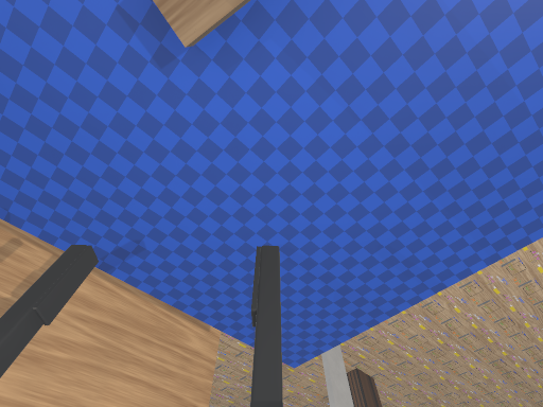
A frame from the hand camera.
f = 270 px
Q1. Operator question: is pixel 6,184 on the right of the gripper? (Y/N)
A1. N.

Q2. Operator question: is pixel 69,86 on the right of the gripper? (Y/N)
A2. N.

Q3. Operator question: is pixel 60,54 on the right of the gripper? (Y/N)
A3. N.

